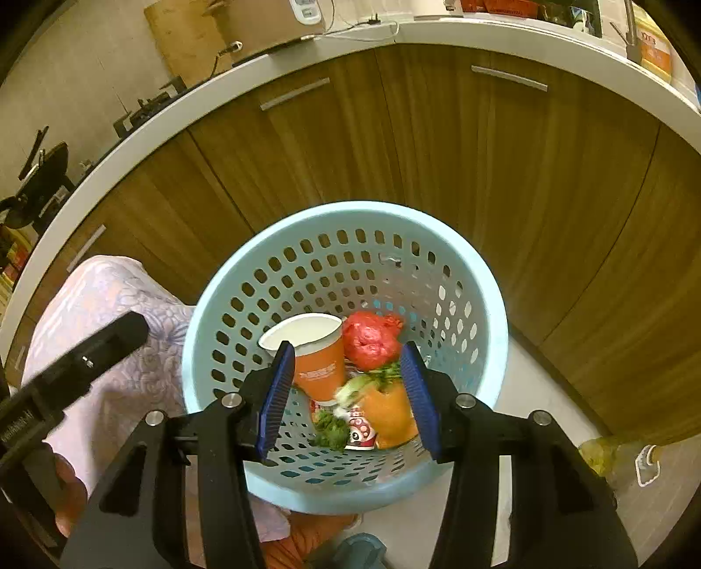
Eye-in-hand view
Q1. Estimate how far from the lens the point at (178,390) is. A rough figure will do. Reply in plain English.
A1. Somewhere near 220mm.

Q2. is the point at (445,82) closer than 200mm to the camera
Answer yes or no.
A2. no

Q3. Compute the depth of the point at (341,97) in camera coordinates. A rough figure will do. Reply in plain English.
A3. Estimated at 441mm.

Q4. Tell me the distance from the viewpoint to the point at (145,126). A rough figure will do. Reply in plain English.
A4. The point at (145,126) sits about 280mm away.

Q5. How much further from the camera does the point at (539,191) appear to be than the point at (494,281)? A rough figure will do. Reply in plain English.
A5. The point at (539,191) is 192mm farther back.

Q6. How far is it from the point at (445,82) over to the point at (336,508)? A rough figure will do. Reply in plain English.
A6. roughly 615mm

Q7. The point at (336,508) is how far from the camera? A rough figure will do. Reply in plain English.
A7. Maybe 116mm.

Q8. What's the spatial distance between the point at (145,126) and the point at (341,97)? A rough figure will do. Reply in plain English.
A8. Roughly 369mm.

